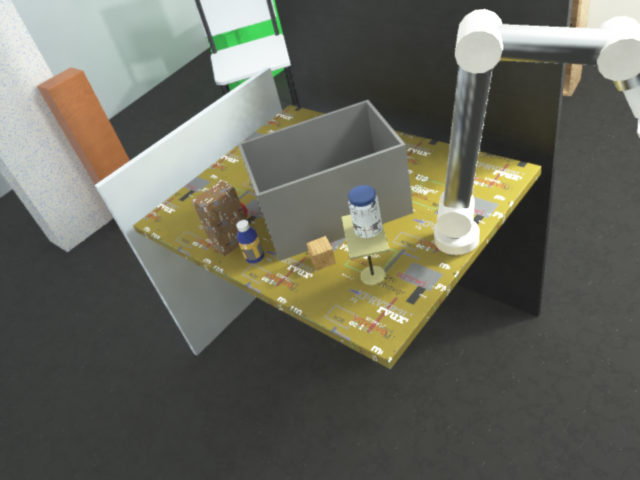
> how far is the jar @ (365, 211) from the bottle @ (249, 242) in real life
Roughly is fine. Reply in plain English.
Roughly 0.4 metres in a straight line.
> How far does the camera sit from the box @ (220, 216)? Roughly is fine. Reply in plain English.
1.4 metres.
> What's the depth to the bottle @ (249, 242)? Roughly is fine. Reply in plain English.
Close to 1.4 metres.
